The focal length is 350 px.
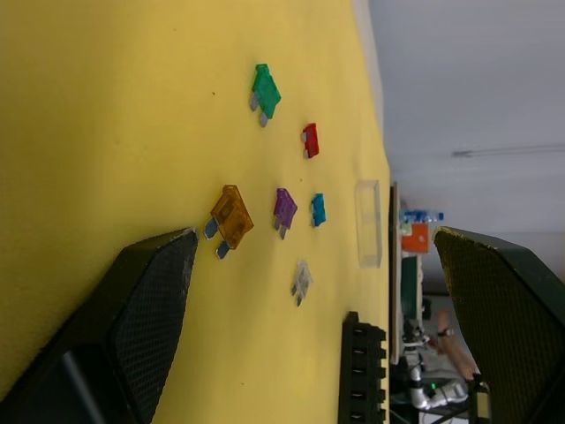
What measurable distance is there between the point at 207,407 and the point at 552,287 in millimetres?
98

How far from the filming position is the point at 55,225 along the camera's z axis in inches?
2.56

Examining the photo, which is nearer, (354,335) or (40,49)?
(40,49)

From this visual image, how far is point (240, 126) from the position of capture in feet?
0.437

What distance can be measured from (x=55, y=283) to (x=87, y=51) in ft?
0.158

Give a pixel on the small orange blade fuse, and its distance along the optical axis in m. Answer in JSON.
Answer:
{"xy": [231, 218], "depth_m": 0.122}

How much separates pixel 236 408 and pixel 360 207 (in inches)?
11.26

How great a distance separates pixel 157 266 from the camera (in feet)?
0.231

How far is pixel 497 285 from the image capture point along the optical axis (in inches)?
2.76

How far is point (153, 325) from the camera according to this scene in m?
0.068

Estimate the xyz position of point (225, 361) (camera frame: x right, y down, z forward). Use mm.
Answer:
(-19, 50, 116)

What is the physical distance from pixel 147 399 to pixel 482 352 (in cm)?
7.1

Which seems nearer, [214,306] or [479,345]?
[479,345]

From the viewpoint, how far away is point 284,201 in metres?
0.168

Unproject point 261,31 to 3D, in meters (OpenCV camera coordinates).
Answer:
(-0.009, -0.080, 0.152)

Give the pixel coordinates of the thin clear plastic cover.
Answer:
[368, 223]

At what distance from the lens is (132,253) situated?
7.2 centimetres

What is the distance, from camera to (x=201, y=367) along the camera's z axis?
106 millimetres

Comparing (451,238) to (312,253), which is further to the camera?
(312,253)
